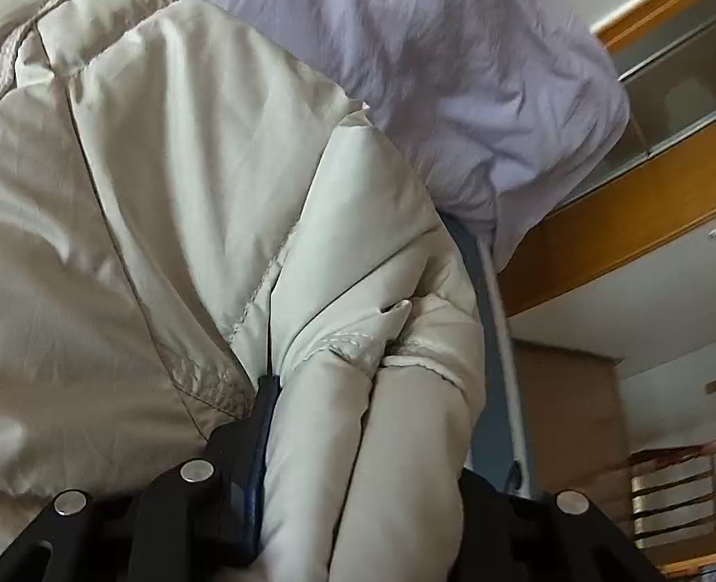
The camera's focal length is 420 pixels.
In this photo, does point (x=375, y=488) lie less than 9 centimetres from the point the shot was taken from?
yes
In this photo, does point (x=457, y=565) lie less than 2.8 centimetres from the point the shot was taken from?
no
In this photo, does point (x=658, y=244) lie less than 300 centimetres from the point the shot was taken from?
yes
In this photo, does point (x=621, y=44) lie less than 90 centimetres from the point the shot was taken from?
yes
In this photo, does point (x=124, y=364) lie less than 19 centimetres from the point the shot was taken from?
yes
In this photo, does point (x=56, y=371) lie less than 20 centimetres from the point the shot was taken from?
yes
